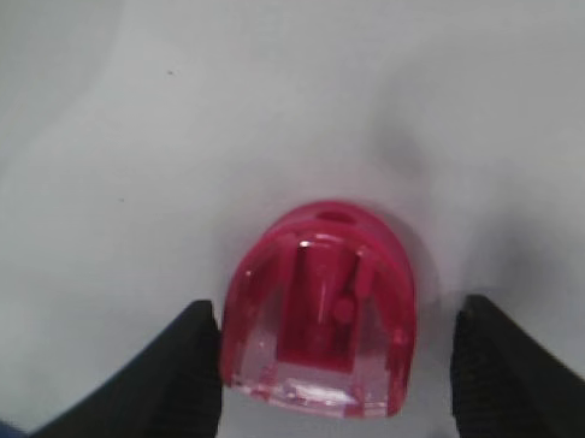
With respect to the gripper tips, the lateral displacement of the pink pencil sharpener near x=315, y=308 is 3 mm left.
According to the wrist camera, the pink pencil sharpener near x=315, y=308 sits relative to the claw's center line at 7 mm up.
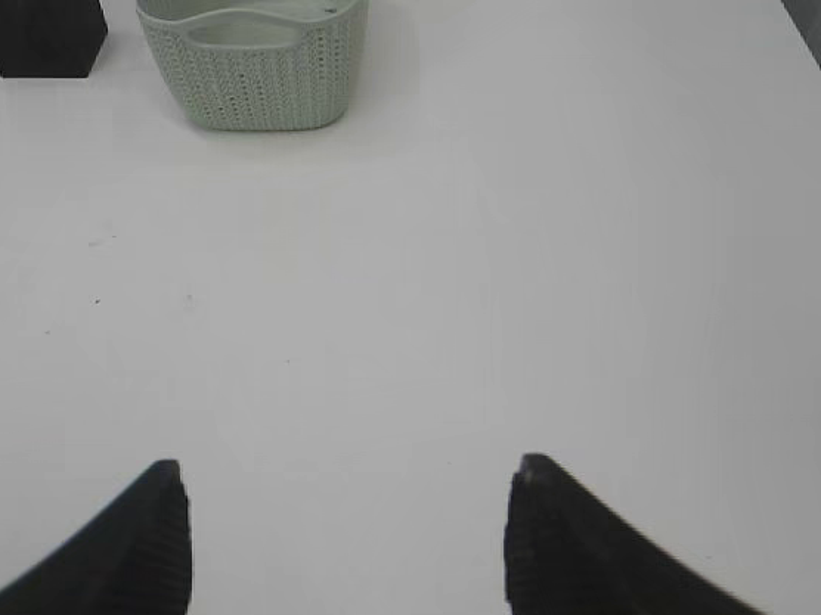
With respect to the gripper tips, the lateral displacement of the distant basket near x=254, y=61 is 50 mm left.
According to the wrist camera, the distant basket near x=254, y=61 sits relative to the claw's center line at 34 mm up.
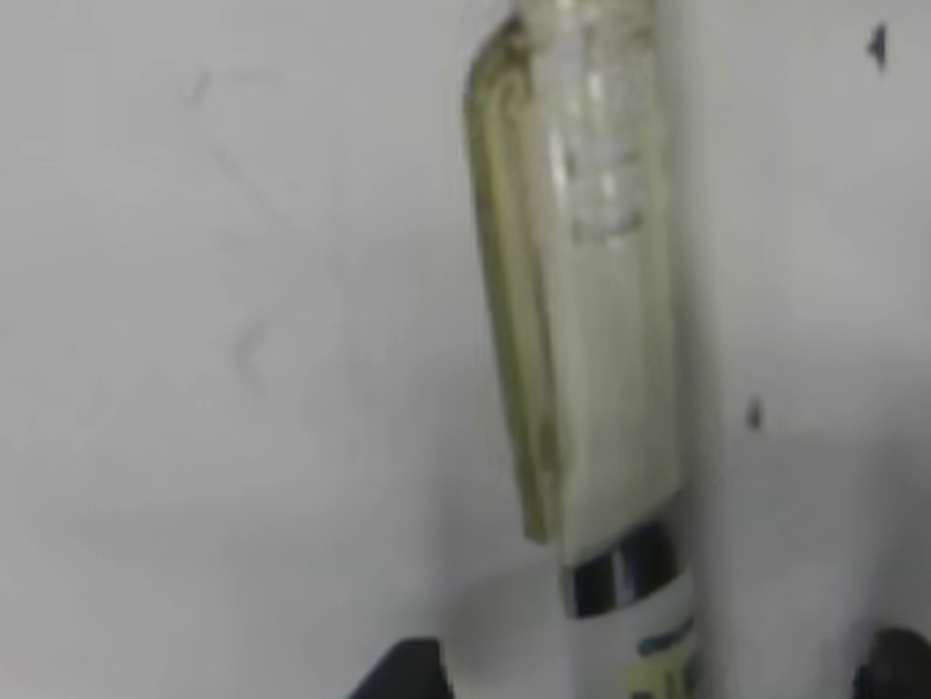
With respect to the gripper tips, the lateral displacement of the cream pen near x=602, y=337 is 4 mm left.
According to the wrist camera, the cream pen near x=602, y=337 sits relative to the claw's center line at 33 mm up.
